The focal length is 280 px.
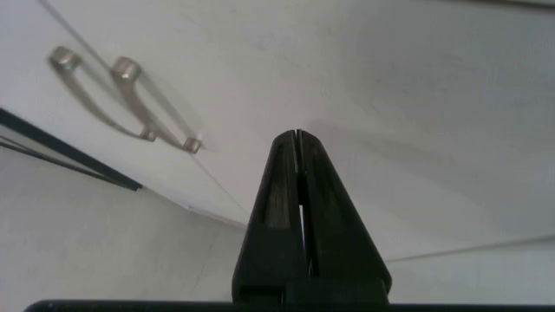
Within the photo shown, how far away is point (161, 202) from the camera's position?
898 mm

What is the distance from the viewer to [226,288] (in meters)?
0.769

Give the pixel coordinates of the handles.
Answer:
[130,95]

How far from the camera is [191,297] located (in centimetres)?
78.1
